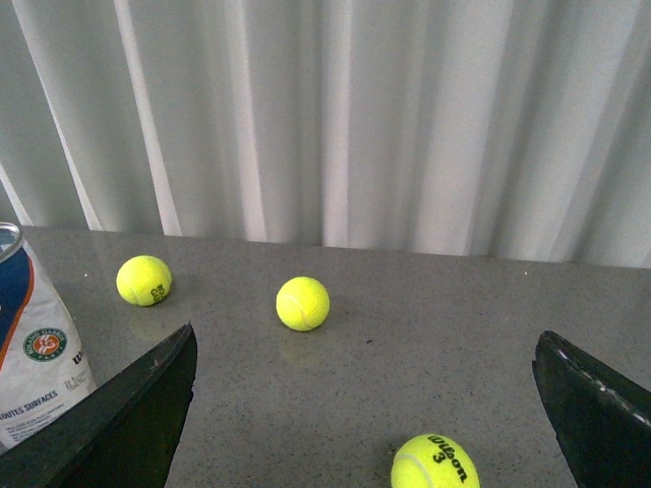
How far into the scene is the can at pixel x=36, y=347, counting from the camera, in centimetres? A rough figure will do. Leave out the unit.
29
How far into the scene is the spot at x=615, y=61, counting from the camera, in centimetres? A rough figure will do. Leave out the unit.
52
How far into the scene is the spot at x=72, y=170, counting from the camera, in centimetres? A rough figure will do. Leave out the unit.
68
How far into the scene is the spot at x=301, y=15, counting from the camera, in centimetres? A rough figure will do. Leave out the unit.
55
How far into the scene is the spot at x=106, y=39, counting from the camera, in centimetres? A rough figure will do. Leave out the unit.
59
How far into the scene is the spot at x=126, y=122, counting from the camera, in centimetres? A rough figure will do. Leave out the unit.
66
